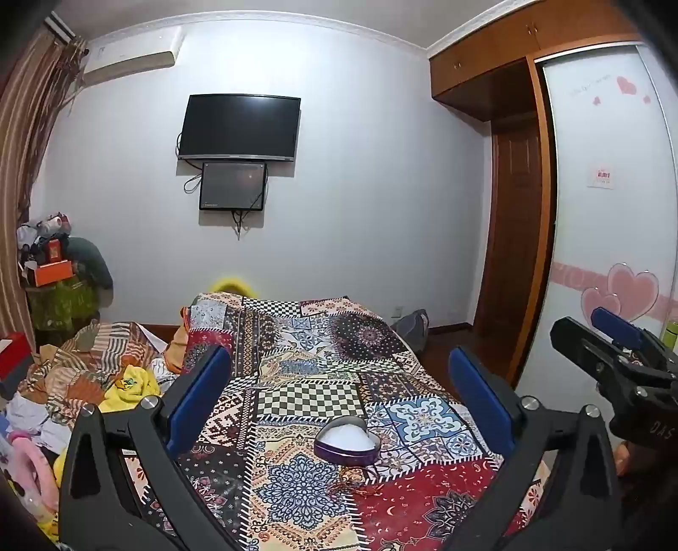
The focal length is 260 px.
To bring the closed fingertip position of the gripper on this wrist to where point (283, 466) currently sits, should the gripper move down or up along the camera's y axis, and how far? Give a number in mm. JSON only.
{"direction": "down", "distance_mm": 248}

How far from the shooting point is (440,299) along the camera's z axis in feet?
7.00

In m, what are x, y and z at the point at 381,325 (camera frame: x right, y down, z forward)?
(0.161, 0.204, 0.997)

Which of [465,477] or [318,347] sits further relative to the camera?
[318,347]

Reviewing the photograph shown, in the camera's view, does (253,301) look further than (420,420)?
Yes

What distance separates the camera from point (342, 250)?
1750mm

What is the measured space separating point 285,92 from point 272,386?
1688 millimetres

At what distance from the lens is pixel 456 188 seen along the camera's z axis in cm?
193.5

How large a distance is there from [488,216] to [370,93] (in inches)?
57.00

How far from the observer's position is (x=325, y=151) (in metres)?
1.56

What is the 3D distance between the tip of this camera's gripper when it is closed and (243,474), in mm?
316

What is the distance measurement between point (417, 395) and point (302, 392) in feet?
0.81

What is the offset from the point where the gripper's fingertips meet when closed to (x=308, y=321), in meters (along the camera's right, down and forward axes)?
(-0.121, 0.149, 0.856)

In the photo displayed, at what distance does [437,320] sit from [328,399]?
1923 mm

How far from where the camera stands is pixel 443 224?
1966 millimetres

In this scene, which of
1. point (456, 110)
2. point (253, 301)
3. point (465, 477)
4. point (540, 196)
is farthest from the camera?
point (456, 110)

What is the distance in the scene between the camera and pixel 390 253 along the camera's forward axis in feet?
6.12

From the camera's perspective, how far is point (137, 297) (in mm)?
1353

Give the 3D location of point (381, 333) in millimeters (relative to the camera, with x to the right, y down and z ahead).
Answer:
(152, 222, 937)

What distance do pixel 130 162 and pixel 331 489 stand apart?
1.89m

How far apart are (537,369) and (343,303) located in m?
1.08

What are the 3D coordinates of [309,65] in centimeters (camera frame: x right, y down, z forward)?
(-20.8, -143.9, 137.4)

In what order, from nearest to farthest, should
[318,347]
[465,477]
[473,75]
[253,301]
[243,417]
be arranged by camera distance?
[465,477], [243,417], [318,347], [253,301], [473,75]

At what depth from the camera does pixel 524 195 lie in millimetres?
1619

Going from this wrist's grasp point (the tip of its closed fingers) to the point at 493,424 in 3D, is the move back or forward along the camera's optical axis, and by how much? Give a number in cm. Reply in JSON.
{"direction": "back", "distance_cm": 6.4}

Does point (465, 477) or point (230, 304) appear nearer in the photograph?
point (465, 477)

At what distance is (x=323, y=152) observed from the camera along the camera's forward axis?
5.116 ft
